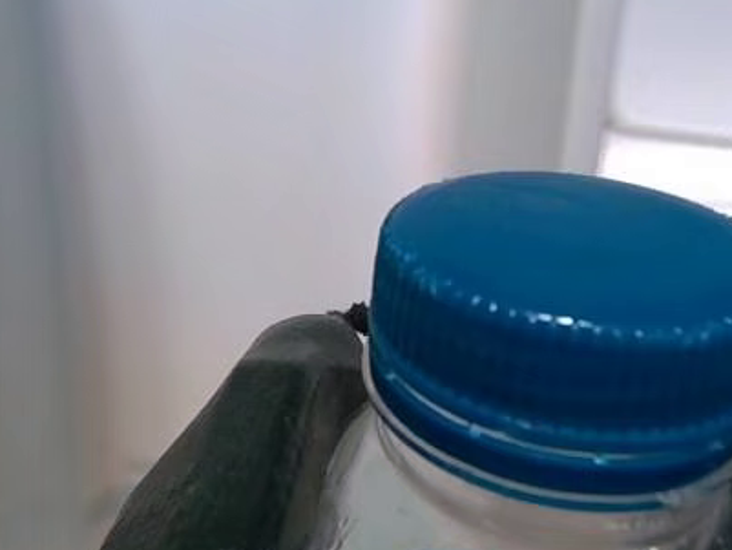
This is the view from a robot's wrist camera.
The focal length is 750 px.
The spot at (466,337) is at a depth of 2.2 inches.
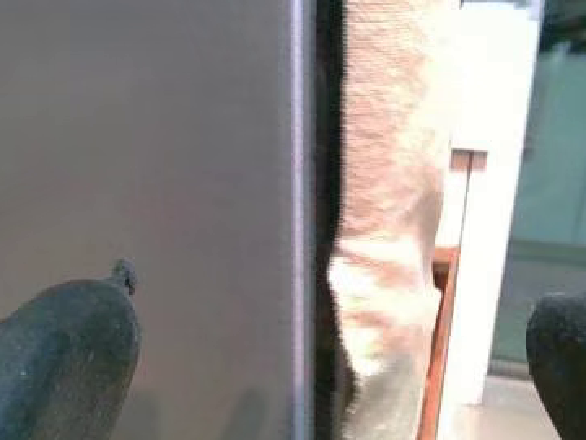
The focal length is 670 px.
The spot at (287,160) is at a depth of 8.9 inches.
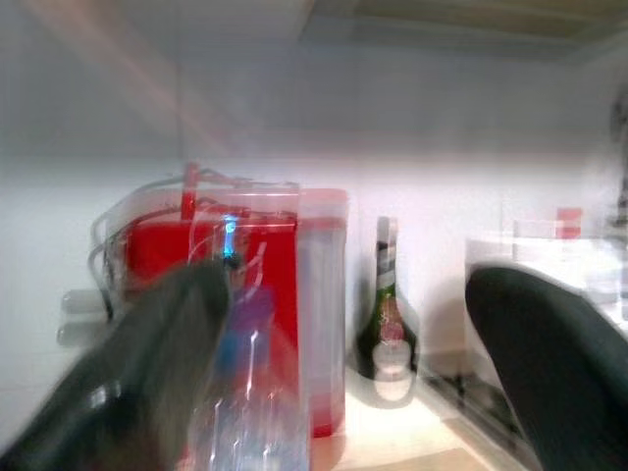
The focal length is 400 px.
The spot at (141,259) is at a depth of 14.8 inches.
